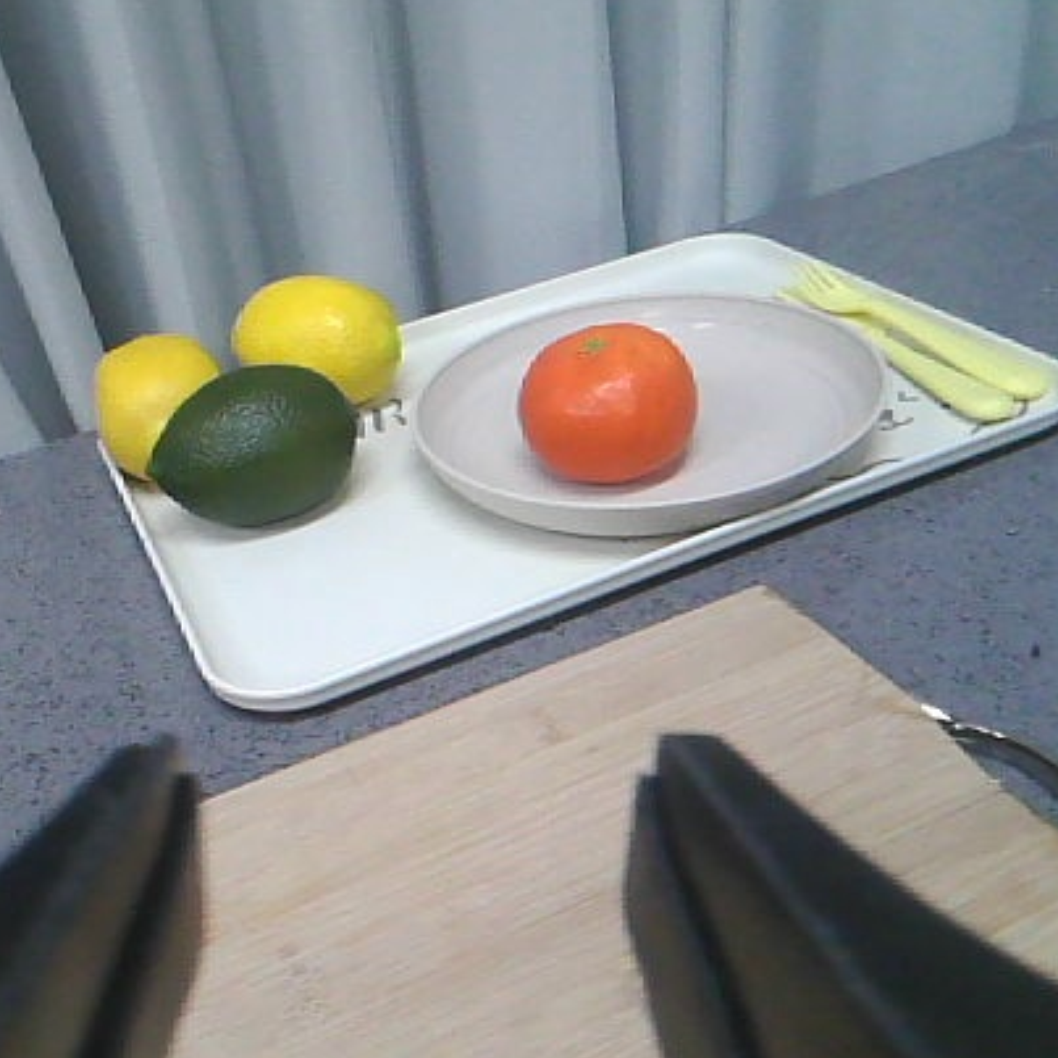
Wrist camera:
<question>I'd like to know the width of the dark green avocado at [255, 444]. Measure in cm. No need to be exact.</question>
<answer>Approx. 8 centimeters.</answer>
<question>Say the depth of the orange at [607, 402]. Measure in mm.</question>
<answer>Approx. 493 millimeters.</answer>
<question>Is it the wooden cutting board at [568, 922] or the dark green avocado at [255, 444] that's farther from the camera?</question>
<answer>The dark green avocado.</answer>
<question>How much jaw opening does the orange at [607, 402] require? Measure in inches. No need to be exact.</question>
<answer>Approx. 3 inches.</answer>
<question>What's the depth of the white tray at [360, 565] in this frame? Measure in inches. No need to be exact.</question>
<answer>Approx. 20 inches.</answer>
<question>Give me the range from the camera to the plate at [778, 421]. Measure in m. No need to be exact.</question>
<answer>Approx. 0.56 meters.</answer>
